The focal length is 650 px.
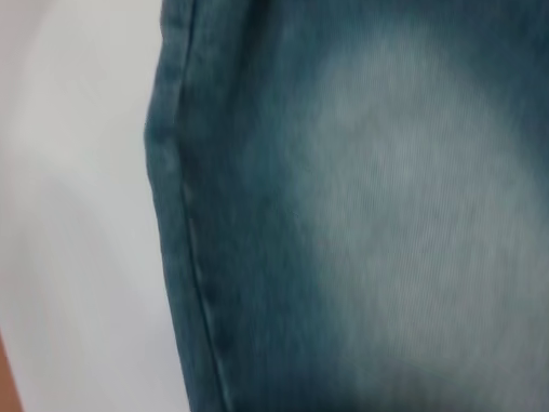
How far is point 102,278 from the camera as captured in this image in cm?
32.0

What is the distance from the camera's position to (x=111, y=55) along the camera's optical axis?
0.374 metres

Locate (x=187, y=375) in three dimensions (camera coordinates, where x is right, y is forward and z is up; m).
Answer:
(-0.036, 0.274, -0.071)

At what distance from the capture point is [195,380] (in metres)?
0.272

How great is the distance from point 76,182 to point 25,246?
4.4 centimetres

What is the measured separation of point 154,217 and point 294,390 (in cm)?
11.3

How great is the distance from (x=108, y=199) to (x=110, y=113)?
5.3 centimetres

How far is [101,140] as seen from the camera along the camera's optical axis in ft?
1.161

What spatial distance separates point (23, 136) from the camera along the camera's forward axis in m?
0.381

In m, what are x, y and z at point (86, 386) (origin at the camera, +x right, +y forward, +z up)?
(-0.086, 0.301, -0.083)

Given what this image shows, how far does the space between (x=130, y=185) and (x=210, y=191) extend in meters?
0.057

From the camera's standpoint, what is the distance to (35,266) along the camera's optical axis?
34.2 centimetres

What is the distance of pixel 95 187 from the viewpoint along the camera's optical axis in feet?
1.126

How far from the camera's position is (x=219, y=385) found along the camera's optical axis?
26.8 cm

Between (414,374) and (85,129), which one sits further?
(85,129)

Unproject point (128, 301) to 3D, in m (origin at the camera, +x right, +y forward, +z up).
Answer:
(-0.069, 0.309, -0.045)

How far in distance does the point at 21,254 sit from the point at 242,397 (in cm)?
15.8

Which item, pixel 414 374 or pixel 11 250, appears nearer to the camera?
pixel 414 374

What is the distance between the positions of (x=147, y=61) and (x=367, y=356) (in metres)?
0.205

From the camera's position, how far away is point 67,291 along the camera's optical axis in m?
0.326
